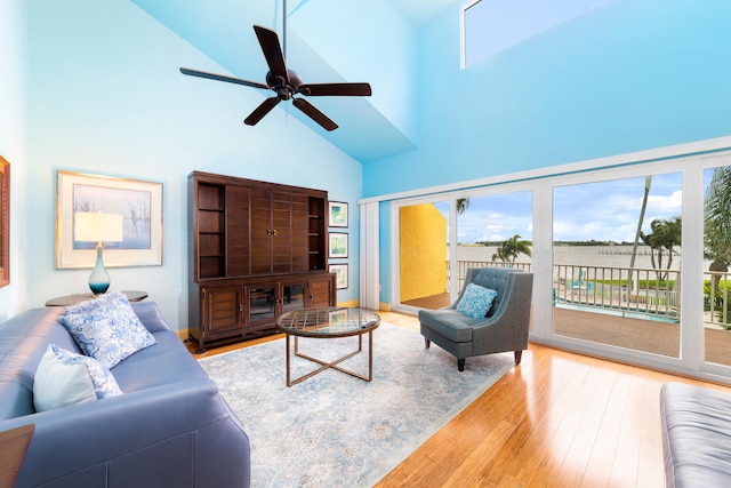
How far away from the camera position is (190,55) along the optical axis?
11.6ft

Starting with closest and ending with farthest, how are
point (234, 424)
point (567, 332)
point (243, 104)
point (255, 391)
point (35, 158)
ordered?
1. point (234, 424)
2. point (255, 391)
3. point (35, 158)
4. point (567, 332)
5. point (243, 104)

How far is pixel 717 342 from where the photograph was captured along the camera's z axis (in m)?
2.54

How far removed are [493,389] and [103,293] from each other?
3482 millimetres

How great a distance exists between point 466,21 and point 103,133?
15.7 ft

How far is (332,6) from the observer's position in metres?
3.29

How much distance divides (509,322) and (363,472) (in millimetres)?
1855

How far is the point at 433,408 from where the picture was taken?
205 cm

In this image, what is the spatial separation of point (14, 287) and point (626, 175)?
18.0ft

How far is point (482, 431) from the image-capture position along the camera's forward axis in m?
1.81

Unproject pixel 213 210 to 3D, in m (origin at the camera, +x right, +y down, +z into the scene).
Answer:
(-1.91, -0.42, 3.60)

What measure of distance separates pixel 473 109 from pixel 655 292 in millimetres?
2963

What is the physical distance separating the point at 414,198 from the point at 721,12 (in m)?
3.39

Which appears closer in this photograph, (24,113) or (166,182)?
(24,113)

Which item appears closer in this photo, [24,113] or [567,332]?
[24,113]

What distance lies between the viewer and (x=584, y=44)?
9.99ft

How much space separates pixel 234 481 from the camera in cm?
113

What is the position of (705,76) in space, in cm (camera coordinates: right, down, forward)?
(290, -143, 245)

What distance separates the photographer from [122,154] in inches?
122

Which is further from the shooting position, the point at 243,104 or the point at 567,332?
the point at 243,104

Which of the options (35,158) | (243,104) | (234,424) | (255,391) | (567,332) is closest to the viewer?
(234,424)

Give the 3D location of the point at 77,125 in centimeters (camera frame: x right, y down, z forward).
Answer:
(-288, -119, 287)

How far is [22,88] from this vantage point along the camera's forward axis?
2.42m
